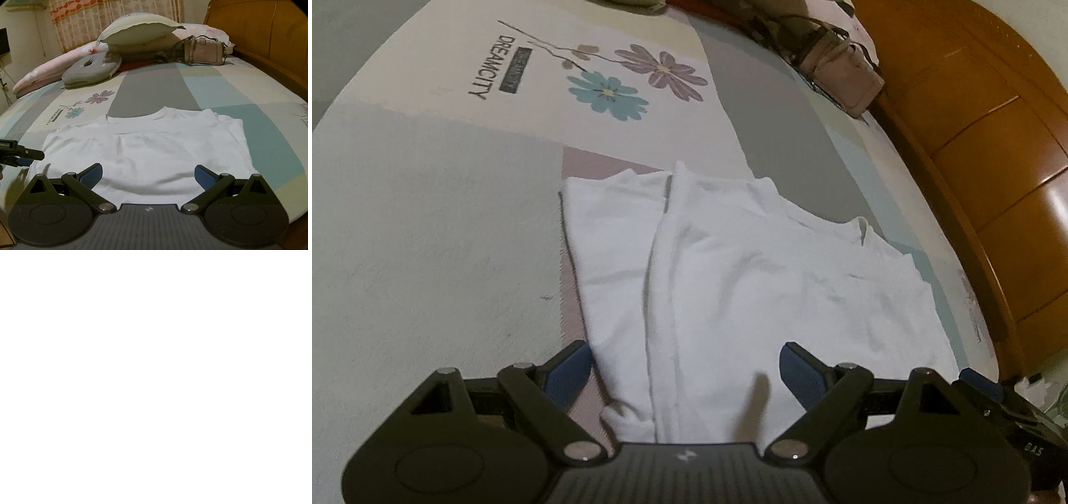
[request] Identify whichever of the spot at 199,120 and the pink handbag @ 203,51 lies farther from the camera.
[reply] the pink handbag @ 203,51
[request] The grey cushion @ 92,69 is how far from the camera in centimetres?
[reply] ~60.6cm
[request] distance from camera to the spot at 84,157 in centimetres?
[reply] ~25.0cm
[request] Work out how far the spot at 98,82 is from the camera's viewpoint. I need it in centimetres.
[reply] ~61.8cm
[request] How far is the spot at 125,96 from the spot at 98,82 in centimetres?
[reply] ~26.6cm
